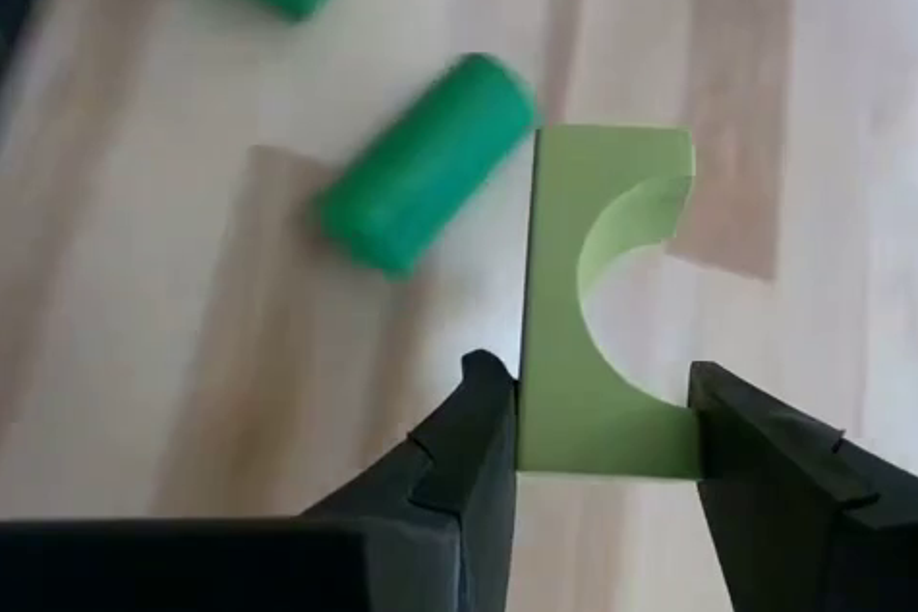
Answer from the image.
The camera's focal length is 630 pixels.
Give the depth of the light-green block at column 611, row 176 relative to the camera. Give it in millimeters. ~112 millimeters.
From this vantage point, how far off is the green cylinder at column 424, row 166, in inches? ~6 inches.
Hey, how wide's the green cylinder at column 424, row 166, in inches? ~1 inch.
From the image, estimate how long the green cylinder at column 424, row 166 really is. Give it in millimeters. ~64 millimeters.
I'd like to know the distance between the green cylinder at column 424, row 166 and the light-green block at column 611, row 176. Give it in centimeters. ~6 centimeters.
